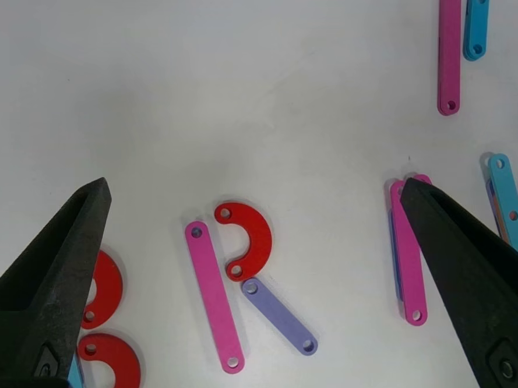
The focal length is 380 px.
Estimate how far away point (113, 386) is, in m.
0.31
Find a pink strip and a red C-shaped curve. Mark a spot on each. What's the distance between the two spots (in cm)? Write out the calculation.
Pink strip: at (198, 235), depth ≈ 32.3 cm
Red C-shaped curve: at (234, 213), depth ≈ 32.9 cm
Offset across the image ≈ 3.6 cm
Depth offset = 32.9 - 32.3 = 0.6 cm
Total distance = √(offset across the image² + depth offset²) = √(3.6² + 0.6²) = 3.6 cm
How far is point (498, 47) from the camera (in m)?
0.37
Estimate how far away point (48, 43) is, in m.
0.33
